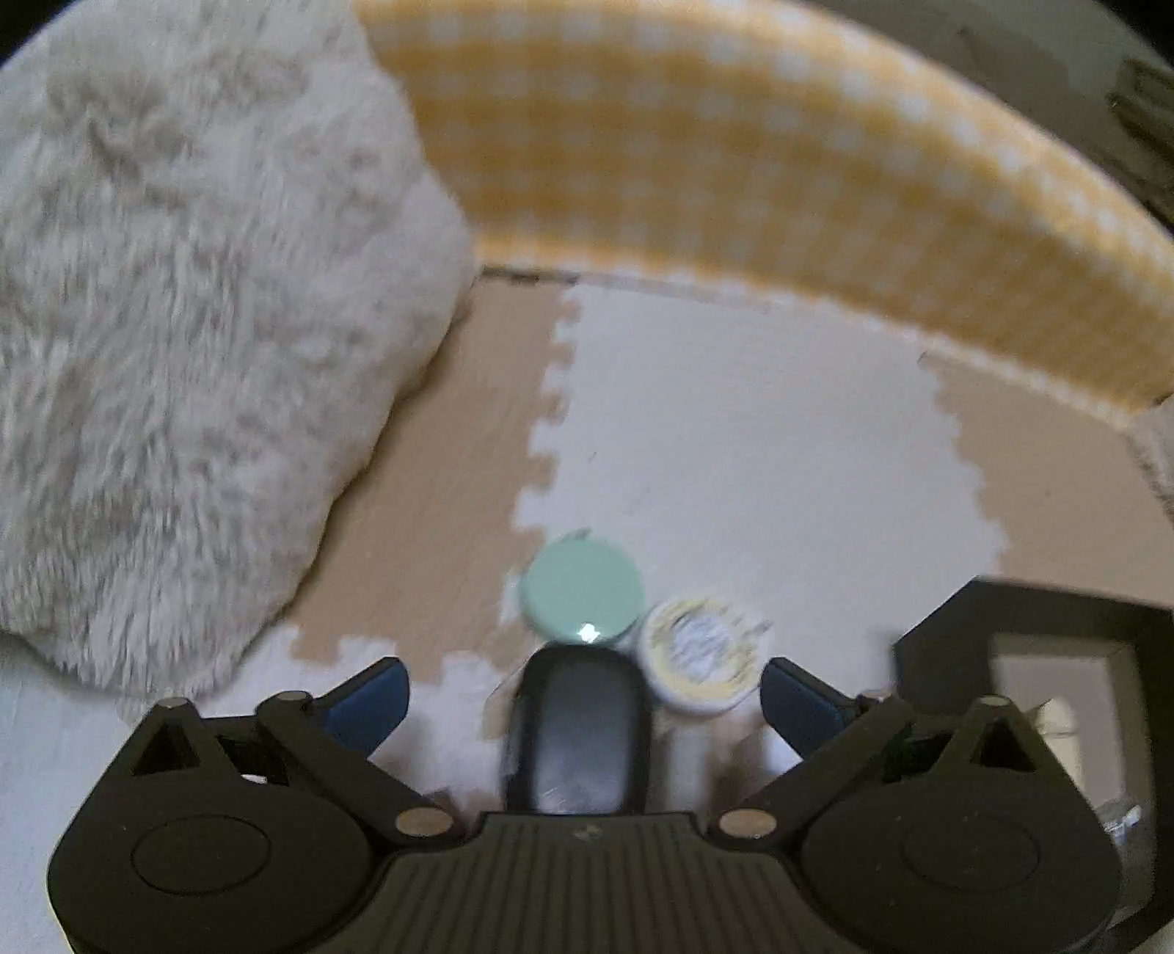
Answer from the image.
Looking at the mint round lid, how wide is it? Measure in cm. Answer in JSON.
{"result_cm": 5.1}
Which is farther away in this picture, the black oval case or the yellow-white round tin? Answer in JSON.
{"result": "yellow-white round tin"}
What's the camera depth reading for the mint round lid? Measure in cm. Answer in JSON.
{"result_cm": 22.2}
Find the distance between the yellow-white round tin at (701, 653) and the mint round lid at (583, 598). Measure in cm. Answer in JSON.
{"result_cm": 5.2}
